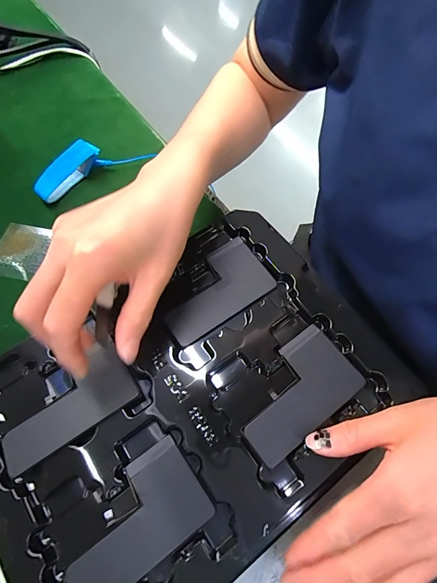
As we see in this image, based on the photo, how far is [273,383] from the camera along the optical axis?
0.816 feet

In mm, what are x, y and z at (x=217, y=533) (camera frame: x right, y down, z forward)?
(-1, 158, 217)

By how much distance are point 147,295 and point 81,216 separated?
0.066 metres

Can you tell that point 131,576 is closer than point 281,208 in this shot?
Yes

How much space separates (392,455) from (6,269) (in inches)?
13.95

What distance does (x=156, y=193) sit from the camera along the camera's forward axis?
0.210 m

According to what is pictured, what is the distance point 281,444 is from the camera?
0.761ft

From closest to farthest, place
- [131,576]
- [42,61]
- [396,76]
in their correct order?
[396,76] < [131,576] < [42,61]

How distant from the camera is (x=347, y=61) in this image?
242 mm

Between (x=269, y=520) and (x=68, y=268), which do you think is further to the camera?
(x=269, y=520)

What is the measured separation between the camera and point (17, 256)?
32.5 centimetres

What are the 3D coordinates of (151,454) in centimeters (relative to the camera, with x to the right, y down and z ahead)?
(-4.7, 11.3, 23.1)

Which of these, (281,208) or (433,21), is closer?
(433,21)

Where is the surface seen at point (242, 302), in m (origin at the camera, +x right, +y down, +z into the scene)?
(0.020, 0.009, 0.274)

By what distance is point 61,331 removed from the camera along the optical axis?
0.189 m

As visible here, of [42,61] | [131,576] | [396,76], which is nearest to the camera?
[396,76]

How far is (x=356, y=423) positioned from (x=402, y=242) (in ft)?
0.394

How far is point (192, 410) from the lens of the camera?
0.775ft

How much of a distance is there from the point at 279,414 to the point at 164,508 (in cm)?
9.9

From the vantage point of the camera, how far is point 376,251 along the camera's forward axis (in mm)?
227

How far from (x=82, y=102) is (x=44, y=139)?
7.1 centimetres

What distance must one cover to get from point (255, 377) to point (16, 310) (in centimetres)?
16.6

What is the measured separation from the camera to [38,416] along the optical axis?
23.2cm
